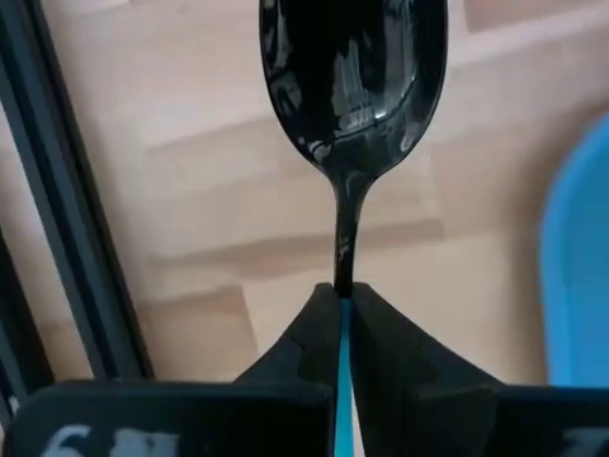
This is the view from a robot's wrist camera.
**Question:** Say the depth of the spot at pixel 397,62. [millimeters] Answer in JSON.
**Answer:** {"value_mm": 91}

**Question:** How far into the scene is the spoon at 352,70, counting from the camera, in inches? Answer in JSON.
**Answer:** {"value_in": 3.6}

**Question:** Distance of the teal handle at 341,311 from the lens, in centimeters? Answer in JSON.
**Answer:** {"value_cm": 8.8}

